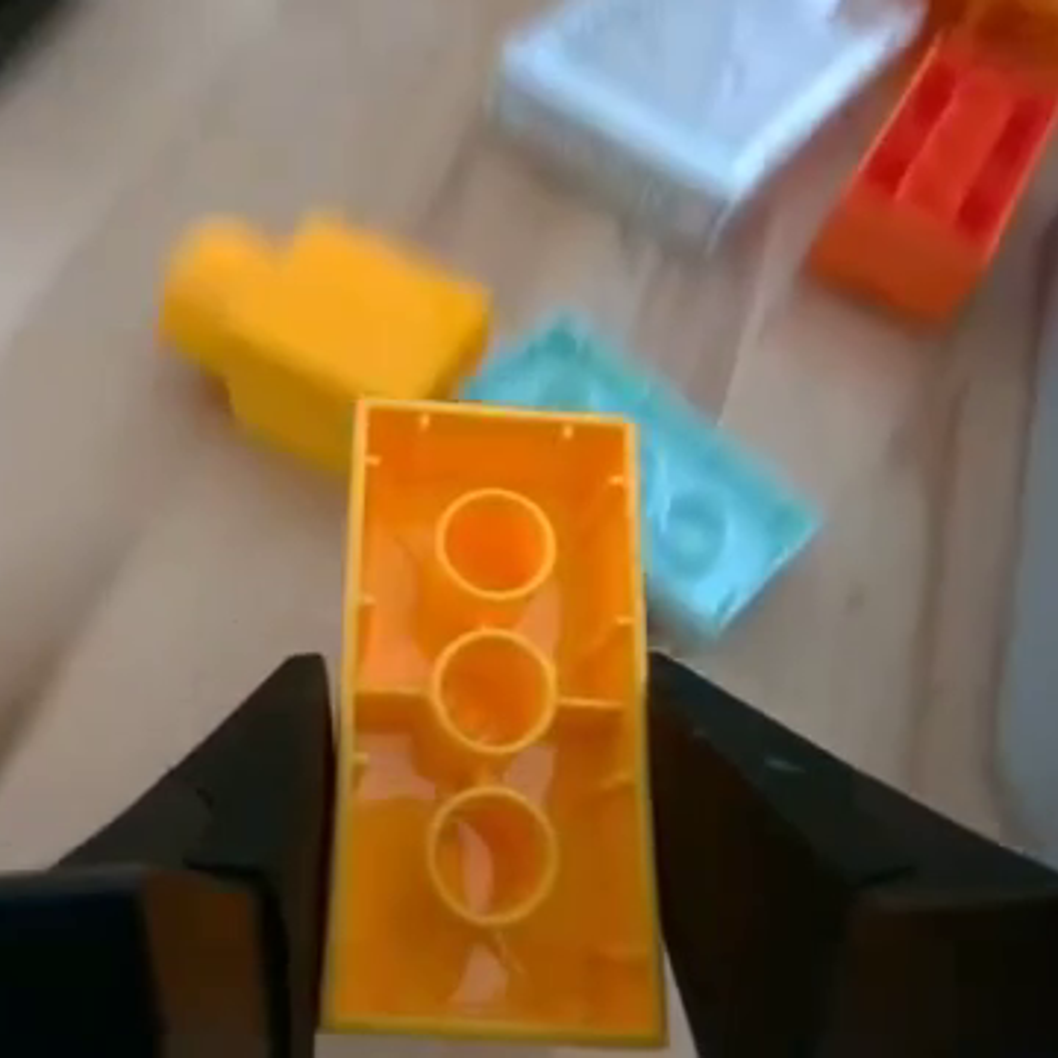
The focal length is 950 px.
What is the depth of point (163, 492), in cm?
17.4
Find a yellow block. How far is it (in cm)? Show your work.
Location: (324, 318)
Edges: (262, 437), (364, 232)
Size in pixels = √((364 − 262)² + (437 − 232)²) = 229 px
True size ≈ 4.1 cm
Depth = focal length × true size / size in pixels = 950 × 4.1 / 229 = 17.0 cm
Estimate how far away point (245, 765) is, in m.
0.08
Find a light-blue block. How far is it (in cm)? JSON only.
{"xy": [730, 524], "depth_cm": 16.1}
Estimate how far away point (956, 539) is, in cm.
17.8
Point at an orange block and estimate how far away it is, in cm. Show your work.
Location: (906, 245)
Edges: (872, 148), (1009, 216)
Size in pixels = √((1009 − 872)² + (216 − 148)²) = 153 px
True size ≈ 3.1 cm
Depth = focal length × true size / size in pixels = 950 × 3.1 / 153 = 19.2 cm
